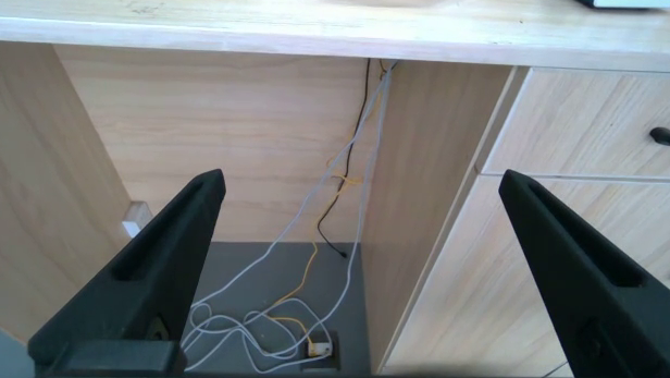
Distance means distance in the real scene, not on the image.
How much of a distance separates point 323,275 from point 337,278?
1.98 inches

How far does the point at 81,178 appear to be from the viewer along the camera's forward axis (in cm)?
92.5

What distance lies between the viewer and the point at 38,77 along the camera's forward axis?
2.598ft

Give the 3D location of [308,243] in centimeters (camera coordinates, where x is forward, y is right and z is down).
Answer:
(132.9, -9.6, 20.1)

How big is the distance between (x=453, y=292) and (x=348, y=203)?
0.633m

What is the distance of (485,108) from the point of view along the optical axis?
379mm

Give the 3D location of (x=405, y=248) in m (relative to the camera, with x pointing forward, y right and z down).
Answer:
(0.697, 0.136, 0.116)

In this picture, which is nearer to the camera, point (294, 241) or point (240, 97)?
point (240, 97)

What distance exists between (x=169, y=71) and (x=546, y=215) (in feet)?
3.057

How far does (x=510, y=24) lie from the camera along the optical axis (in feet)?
1.083

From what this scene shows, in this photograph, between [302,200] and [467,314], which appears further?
[302,200]

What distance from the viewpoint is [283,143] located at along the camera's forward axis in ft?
3.340

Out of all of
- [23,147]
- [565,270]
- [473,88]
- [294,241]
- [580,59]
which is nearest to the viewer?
[565,270]

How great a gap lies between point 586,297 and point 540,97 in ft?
0.901

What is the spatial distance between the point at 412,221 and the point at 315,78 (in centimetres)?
43.9

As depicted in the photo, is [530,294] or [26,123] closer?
[530,294]

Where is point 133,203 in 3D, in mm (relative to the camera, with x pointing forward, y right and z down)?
(1166, -643, 46)

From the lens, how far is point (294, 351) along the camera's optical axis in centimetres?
108.8

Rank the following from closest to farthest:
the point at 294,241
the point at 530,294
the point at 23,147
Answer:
the point at 530,294 → the point at 23,147 → the point at 294,241

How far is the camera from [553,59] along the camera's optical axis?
0.297 m

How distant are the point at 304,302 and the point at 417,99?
79.2 cm

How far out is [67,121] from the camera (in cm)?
87.6

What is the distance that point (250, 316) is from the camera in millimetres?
1154
